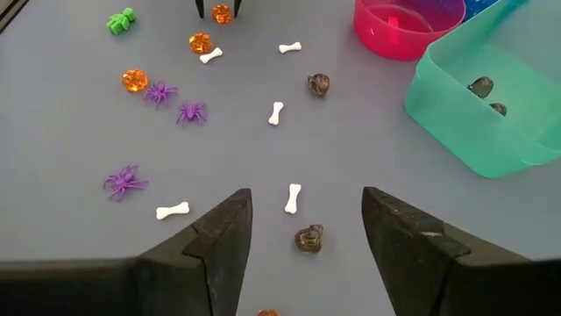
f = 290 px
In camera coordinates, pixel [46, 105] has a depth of 10.5 inches.
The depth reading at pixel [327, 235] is 8.7 inches.
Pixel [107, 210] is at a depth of 8.8 inches.
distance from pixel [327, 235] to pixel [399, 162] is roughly 3.8 inches
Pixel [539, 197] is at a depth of 9.7 inches.
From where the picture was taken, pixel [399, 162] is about 10.1 inches away.
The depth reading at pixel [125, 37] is 12.4 inches.
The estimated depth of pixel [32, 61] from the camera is 11.5 inches.
